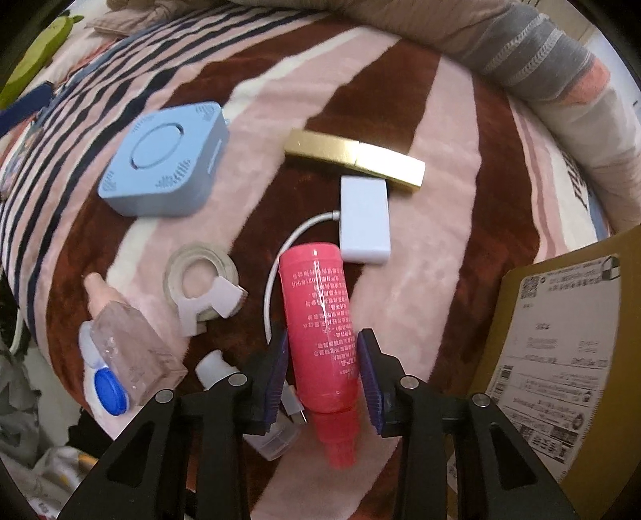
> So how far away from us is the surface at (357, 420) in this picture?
~10.5 centimeters
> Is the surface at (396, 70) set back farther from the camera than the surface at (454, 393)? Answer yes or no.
yes
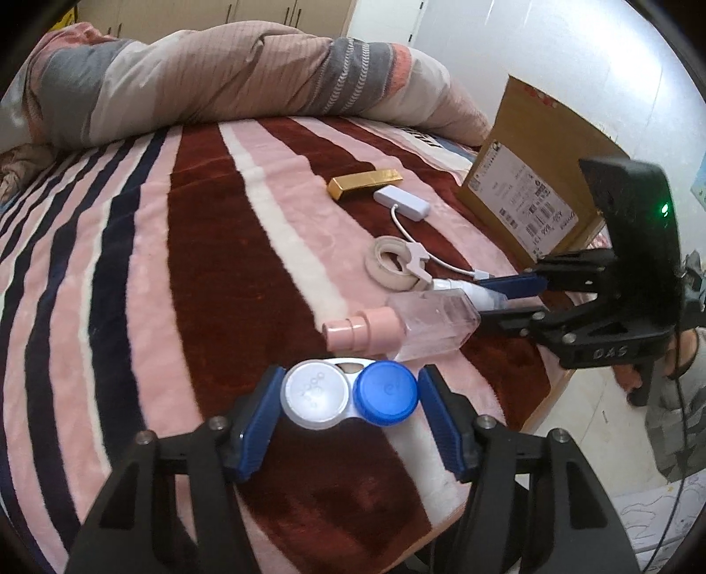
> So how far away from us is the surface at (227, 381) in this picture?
~11.4 centimeters
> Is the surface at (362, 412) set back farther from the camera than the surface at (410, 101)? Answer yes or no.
no
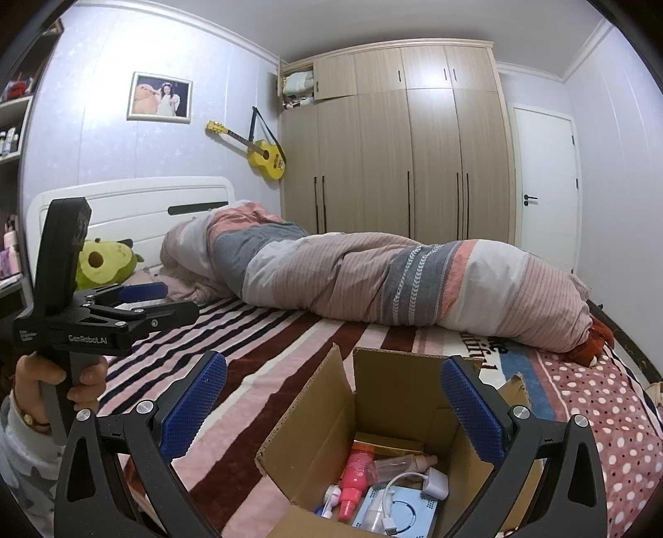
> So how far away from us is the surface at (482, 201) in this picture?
~171.0 centimeters
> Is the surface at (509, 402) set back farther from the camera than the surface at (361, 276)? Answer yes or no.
no
